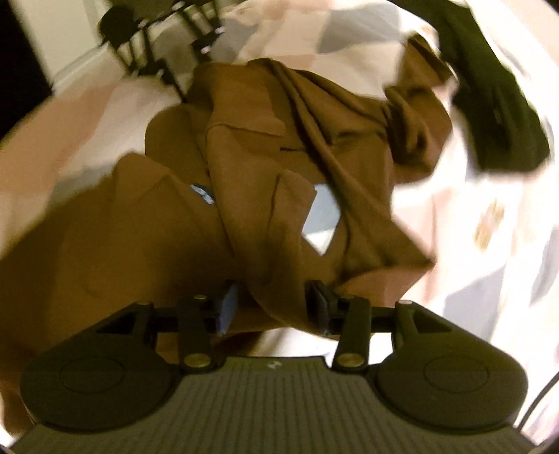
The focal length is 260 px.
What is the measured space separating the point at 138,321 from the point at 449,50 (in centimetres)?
48.8

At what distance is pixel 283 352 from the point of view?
0.211 meters

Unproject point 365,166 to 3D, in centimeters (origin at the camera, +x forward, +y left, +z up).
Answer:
(22.7, -8.1, 5.6)

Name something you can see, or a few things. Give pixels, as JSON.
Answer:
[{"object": "blue label", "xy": [203, 193]}]

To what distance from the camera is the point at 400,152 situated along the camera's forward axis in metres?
0.235

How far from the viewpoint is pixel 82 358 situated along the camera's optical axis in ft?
0.153

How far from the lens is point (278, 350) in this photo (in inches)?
8.31

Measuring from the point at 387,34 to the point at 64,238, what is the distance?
528mm

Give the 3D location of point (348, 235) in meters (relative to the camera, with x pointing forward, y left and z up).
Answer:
(0.223, -0.061, -0.007)

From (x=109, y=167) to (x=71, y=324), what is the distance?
162 mm

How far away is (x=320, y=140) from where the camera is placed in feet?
0.728

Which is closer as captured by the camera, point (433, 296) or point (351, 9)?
point (433, 296)

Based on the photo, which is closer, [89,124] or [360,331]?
[360,331]

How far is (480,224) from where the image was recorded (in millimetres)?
277

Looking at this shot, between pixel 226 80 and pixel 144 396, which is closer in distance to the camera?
pixel 144 396

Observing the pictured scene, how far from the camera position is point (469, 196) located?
281mm

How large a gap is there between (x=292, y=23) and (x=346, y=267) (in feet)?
1.251

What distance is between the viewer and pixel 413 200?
0.275m
